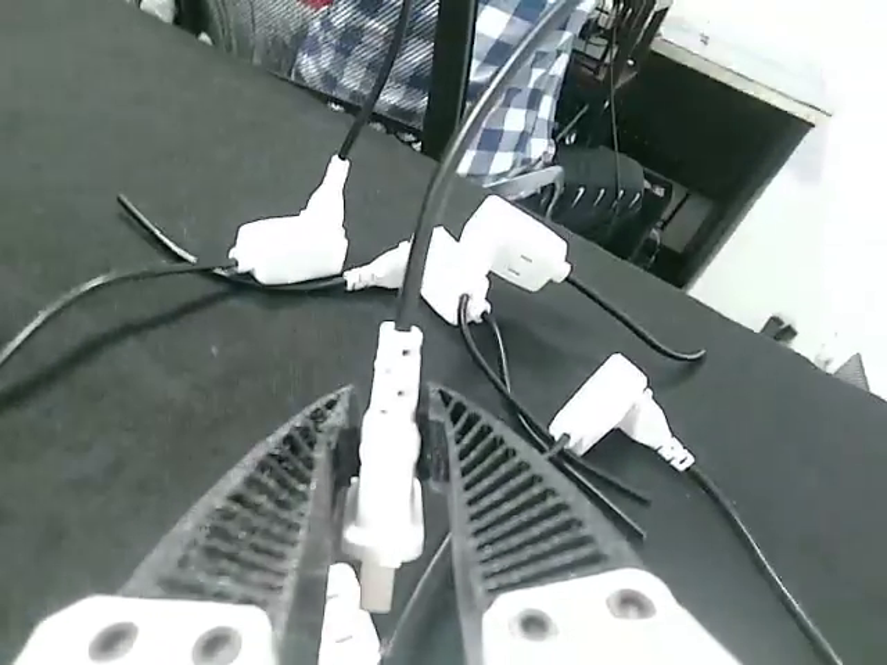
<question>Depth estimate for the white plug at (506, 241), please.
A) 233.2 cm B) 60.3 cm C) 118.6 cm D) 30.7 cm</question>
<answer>D</answer>
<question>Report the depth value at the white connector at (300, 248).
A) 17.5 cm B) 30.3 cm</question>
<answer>B</answer>
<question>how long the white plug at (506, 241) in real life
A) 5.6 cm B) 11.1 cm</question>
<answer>A</answer>
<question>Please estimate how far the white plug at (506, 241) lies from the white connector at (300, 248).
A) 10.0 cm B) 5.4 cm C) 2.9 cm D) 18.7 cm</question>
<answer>A</answer>
